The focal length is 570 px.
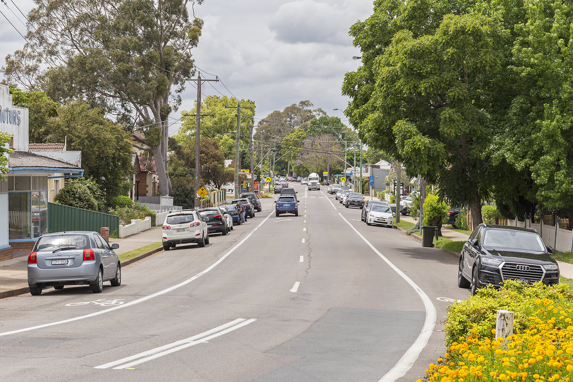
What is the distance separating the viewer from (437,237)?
28.8 m

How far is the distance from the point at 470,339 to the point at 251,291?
8.46 meters

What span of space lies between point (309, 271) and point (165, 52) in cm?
3415

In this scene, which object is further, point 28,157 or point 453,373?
point 28,157

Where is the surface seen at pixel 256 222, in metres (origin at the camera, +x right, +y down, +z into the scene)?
(-2.33, 2.41, 43.91)

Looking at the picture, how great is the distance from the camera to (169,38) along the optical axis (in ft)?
157

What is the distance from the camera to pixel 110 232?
2958 cm

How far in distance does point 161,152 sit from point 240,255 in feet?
92.5

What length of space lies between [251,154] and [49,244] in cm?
5351

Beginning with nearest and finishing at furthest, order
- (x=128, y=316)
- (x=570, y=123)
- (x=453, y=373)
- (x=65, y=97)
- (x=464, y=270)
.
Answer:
(x=453, y=373)
(x=128, y=316)
(x=464, y=270)
(x=570, y=123)
(x=65, y=97)

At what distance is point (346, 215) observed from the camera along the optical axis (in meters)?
52.0

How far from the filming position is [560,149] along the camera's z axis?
19484 millimetres

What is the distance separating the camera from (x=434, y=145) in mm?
20922

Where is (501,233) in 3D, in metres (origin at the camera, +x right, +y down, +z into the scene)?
(5.39, 1.06, 14.34)

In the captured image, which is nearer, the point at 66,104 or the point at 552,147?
the point at 552,147

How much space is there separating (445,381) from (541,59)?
18.1 m

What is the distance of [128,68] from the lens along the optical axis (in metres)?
43.4

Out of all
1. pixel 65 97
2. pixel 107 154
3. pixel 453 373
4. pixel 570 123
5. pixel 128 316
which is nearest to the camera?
pixel 453 373

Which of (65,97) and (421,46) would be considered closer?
(421,46)

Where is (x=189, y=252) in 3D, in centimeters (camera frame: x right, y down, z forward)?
(-428, 270, 2522)

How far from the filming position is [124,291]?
1461cm

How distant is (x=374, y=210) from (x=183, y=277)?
2593cm

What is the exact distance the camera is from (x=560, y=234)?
22531mm
